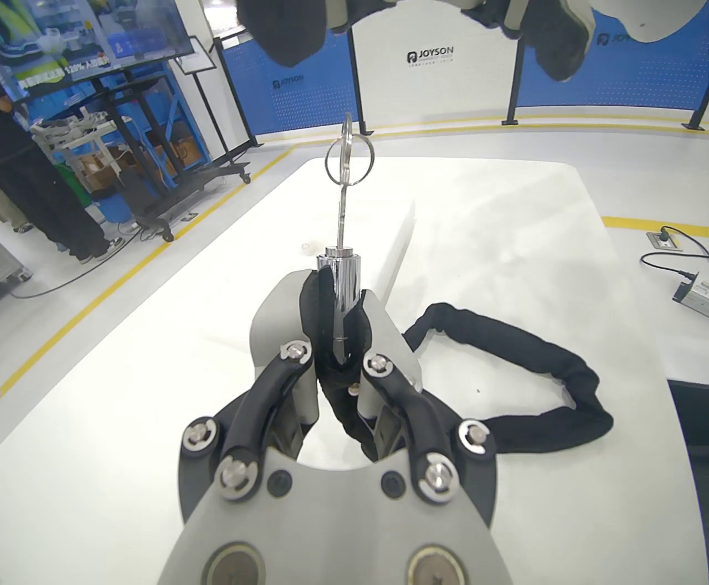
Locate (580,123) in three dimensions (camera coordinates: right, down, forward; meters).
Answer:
(2.083, -1.502, 2.104)

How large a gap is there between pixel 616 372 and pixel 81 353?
6.166 ft

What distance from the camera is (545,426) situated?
0.604 ft

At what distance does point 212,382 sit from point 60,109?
3898 mm

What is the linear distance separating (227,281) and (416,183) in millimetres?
408

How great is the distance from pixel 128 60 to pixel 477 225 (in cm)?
253.9

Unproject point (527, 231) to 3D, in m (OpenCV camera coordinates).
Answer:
(0.268, -0.095, 0.367)

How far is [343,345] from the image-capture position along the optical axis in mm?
111

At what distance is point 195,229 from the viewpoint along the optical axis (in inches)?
80.03

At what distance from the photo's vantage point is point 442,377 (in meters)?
0.238

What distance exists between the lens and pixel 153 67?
7.302 feet

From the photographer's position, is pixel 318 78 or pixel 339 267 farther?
pixel 318 78

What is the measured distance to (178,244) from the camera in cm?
190.7

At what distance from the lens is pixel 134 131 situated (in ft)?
7.178

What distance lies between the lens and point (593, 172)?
61.64 inches

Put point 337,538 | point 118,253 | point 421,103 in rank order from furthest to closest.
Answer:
point 421,103, point 118,253, point 337,538

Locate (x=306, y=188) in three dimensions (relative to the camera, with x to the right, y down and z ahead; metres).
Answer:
(-0.072, -0.240, 0.577)

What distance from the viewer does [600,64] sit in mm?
1854

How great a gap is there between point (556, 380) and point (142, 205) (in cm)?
256.0

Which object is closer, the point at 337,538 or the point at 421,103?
the point at 337,538

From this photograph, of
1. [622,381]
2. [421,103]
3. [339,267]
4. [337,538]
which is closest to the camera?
[337,538]

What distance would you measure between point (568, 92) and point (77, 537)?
3496 mm
